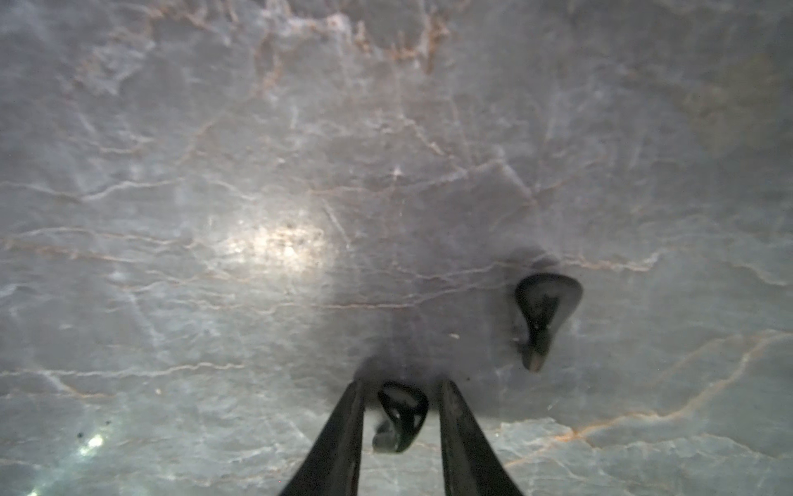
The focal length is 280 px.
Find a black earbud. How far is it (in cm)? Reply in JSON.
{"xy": [401, 414], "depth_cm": 9.2}
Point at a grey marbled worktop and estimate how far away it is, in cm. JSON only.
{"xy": [172, 128], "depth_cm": 6.7}
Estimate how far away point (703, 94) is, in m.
0.062
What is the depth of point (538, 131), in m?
0.066
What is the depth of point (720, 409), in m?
0.096
